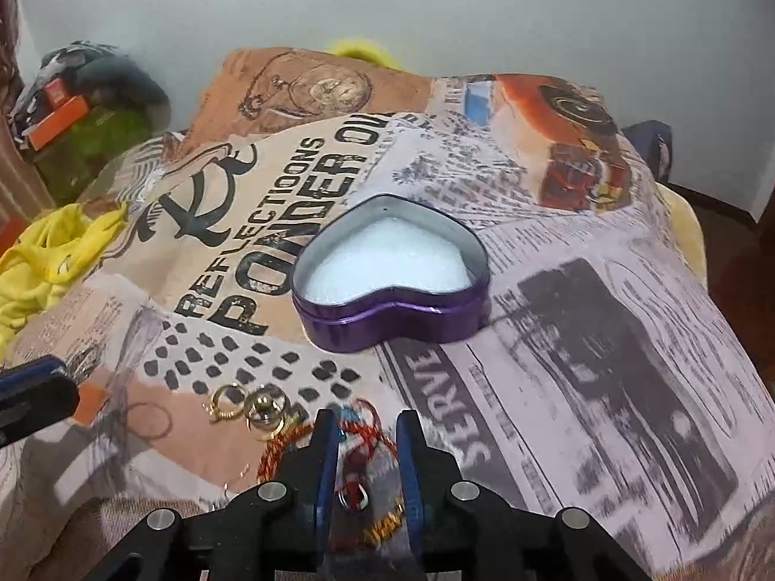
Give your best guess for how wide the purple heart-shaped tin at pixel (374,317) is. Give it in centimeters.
Best guess: 9.9 cm.
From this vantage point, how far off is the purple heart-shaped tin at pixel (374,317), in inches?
Estimated at 6.7 in.
